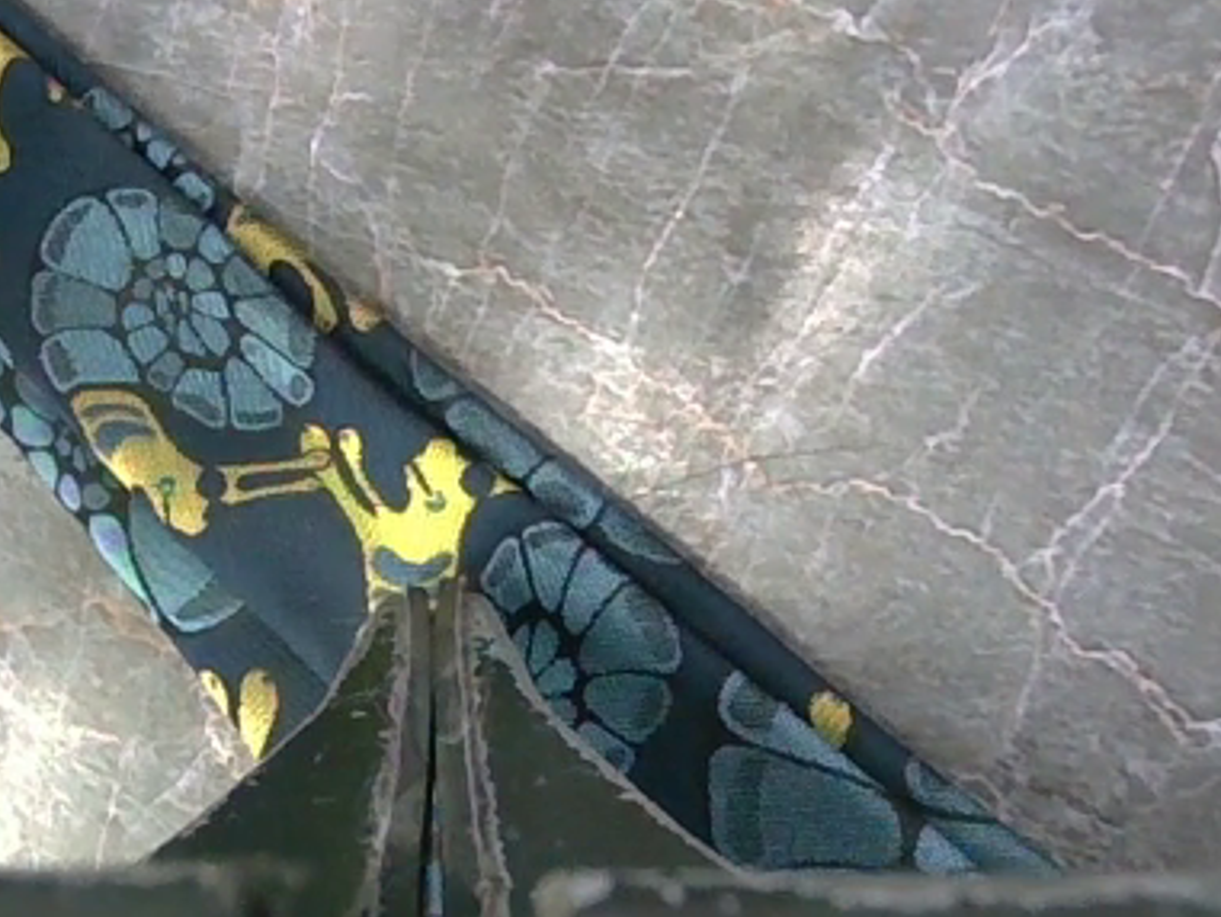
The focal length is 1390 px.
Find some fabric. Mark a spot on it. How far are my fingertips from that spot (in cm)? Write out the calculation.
Where the fingertips would meet: at (436, 622), depth ≈ 15.0 cm
Fabric: at (274, 460), depth ≈ 16.3 cm
Ahead = object depth - fingertip depth = 16.3 - 15.0 = 1.3 cm
Right of the fingertips ≈ -1.9 cm
Down from the fingertips ≈ -1.7 cm
Distance = √(ahead² + right² + down²) = √(1.3² + (-1.9)² + (-1.7)²) = 2.9 cm
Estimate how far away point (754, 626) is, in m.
0.140
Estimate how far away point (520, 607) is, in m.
0.148
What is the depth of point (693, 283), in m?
0.144
